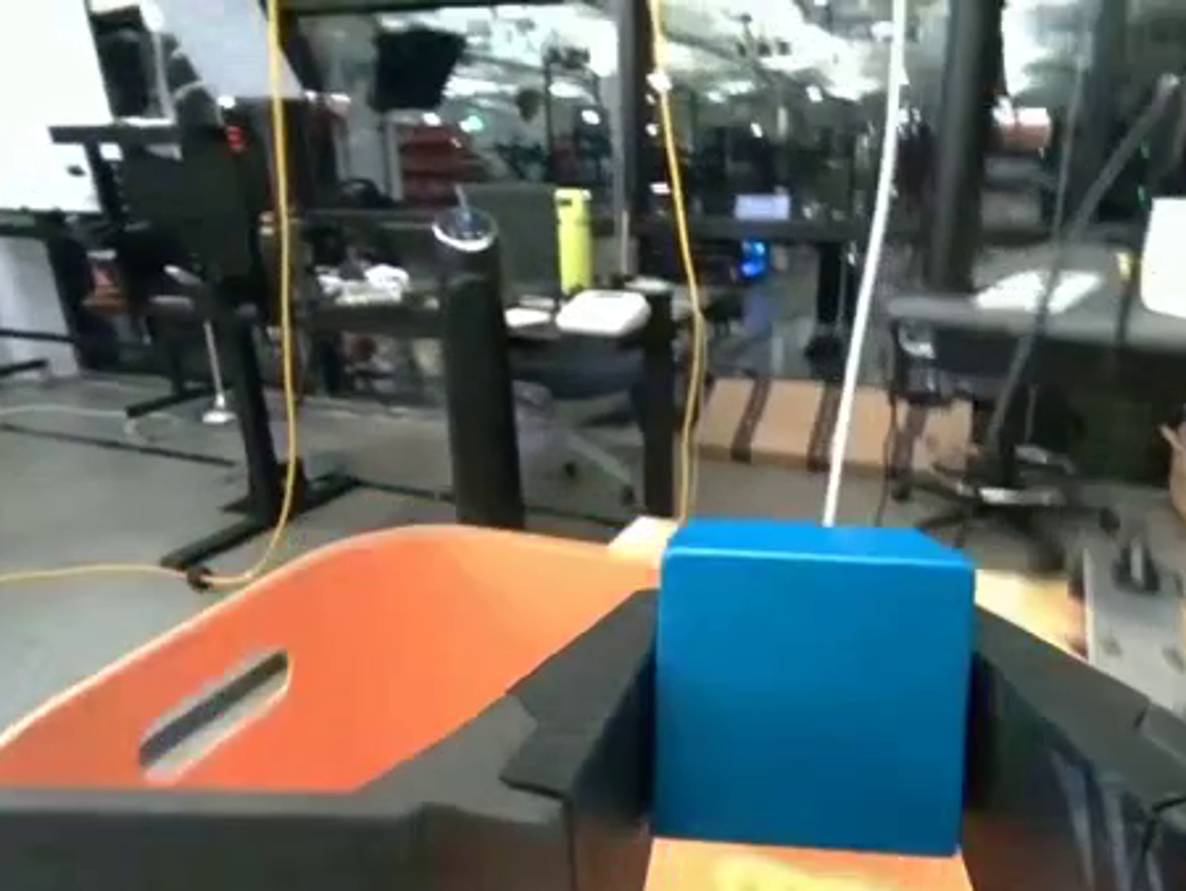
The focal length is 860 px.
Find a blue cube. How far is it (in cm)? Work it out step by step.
Position in the image: (813, 615)
Edge pixels: (657, 674), (965, 695)
Size in the image = √((965 - 657)² + (695 - 674)²) = 309 px
True size ≈ 3.0 cm
Distance = focal length × true size / size in the image = 860 × 3.0 / 309 = 8.3 cm
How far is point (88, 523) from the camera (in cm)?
261.4
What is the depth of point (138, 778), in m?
0.243
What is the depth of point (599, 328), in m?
1.722
